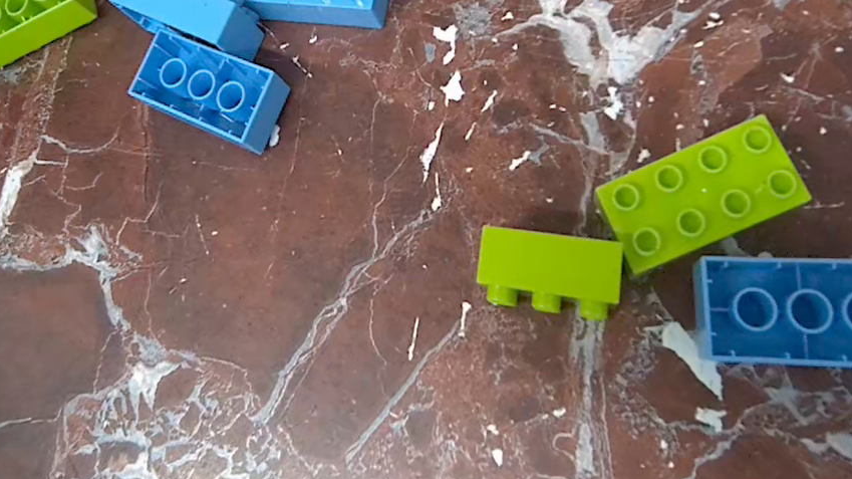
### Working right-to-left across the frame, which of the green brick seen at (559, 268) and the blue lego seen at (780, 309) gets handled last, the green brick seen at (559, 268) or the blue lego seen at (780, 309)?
the green brick

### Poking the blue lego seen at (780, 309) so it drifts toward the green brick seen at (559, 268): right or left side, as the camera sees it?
right

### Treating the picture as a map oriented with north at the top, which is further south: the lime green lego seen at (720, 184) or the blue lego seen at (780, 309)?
the blue lego

